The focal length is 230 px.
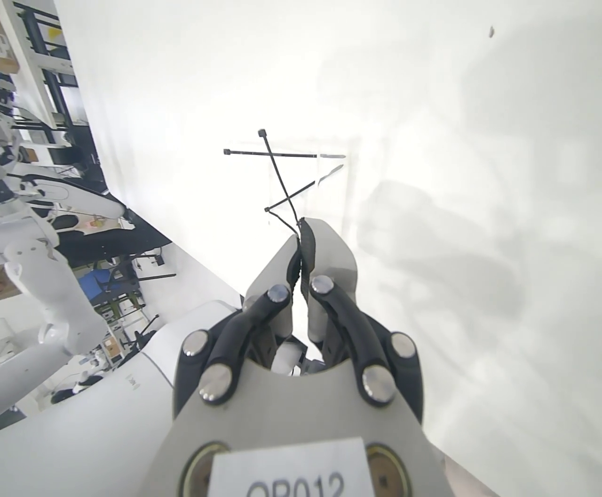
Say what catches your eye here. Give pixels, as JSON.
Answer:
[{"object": "zip tie", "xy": [282, 185]}]

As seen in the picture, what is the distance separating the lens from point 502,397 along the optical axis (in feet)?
0.470

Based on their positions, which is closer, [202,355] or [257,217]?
[202,355]

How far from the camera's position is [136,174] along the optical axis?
0.441 metres

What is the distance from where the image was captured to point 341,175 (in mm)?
169

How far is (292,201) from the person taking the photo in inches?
8.16

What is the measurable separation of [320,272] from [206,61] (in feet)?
0.870

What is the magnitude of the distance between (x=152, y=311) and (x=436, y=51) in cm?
539.1

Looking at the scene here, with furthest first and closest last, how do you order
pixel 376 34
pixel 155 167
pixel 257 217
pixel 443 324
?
pixel 155 167 → pixel 257 217 → pixel 443 324 → pixel 376 34

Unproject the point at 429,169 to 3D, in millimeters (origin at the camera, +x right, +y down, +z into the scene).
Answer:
(78, -42, 132)

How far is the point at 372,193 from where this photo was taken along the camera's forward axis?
15.8 cm

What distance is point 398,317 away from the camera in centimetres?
17.4

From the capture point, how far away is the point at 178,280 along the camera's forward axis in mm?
2585

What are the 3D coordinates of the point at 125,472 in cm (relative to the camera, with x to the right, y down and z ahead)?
(-28.4, 37.0, 32.4)

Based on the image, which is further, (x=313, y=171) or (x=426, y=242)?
(x=313, y=171)

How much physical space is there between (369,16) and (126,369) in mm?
649

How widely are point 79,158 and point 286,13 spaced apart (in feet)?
10.475

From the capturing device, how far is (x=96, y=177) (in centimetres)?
234.2
